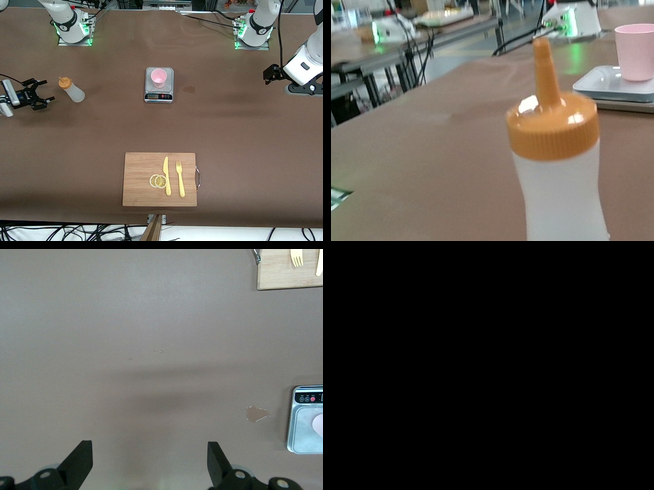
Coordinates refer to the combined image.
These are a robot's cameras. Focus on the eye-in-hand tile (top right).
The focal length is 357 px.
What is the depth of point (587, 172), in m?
0.18
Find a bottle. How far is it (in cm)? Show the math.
Position in the image: (558, 215)
Edges: (522, 188), (598, 180)
Span in pixels = √((598 - 522)² + (188 - 180)²) = 76 px
Actual span ≈ 4.3 cm
Depth = focal length · actual span / span in pixels = 357 · 4.3 / 76 = 20.2 cm
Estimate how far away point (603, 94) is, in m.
0.58
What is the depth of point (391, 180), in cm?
47.8
